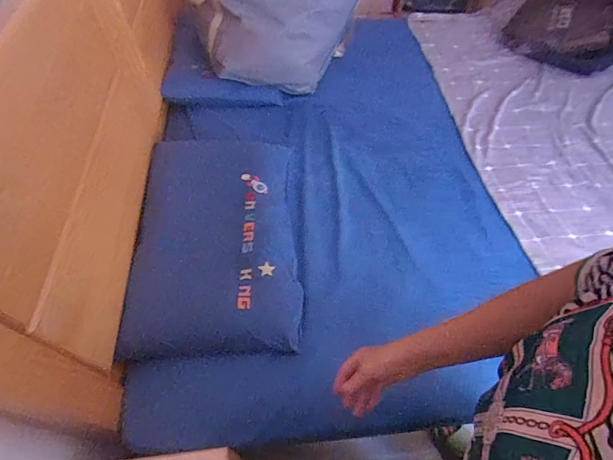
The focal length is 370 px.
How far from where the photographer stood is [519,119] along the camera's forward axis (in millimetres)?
1386

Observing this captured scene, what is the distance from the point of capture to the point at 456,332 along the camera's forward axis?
469 millimetres

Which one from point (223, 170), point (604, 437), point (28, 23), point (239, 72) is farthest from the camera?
point (239, 72)

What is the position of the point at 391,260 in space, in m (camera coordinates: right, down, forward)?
(0.236, 0.084, 1.018)

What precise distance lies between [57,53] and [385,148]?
3.118ft

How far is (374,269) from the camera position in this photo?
1.032m

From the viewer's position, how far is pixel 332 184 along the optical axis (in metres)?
1.144

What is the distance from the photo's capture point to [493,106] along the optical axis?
55.82 inches

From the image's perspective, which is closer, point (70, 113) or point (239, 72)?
point (70, 113)

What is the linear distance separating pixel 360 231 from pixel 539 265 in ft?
1.626

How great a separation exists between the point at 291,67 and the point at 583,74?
1310 millimetres

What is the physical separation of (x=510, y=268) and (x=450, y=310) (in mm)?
190

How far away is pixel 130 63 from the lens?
40.96 inches

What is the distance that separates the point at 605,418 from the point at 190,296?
78.9cm

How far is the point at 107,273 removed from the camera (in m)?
0.926

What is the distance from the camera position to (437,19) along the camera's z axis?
1.971 metres

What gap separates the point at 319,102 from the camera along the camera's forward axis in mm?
1452

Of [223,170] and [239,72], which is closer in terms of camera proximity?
[223,170]

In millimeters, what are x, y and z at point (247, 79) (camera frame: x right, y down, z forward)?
(-213, -545, 1341)

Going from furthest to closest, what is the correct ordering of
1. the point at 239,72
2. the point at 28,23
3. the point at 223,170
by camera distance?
the point at 239,72
the point at 223,170
the point at 28,23

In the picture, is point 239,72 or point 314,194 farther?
point 239,72

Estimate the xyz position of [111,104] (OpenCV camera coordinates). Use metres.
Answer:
(-0.540, -0.347, 1.020)

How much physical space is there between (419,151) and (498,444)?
3.452ft
